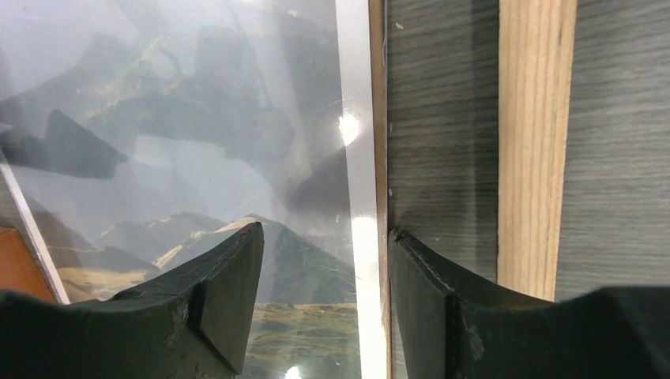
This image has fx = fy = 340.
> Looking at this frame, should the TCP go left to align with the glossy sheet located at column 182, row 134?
Yes
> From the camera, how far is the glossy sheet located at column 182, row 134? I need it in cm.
17.3 cm
